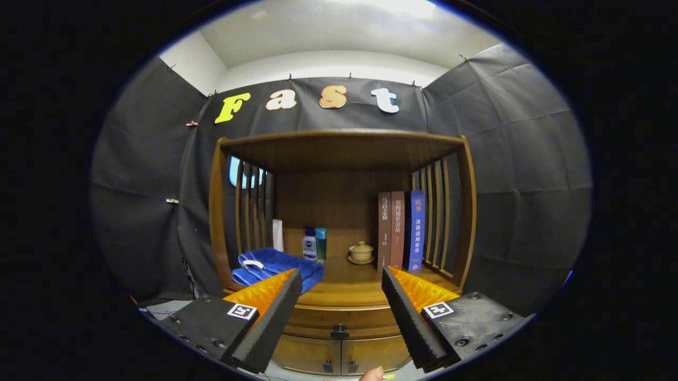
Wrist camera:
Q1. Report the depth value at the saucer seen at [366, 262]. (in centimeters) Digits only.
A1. 52.4

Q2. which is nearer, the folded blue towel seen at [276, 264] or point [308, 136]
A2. point [308, 136]

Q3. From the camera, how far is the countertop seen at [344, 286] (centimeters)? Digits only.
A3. 37.9

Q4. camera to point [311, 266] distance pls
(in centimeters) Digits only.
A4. 39.1

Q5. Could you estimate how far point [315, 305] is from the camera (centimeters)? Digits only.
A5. 28.7

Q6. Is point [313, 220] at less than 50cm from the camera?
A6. No.

